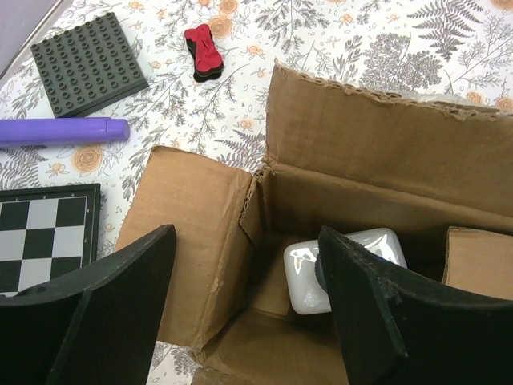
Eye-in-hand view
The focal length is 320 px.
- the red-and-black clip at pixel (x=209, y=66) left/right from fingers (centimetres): left: 5.5
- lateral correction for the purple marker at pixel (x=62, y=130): left
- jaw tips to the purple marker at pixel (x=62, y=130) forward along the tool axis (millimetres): 229
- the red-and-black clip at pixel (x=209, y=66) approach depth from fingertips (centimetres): 31.7
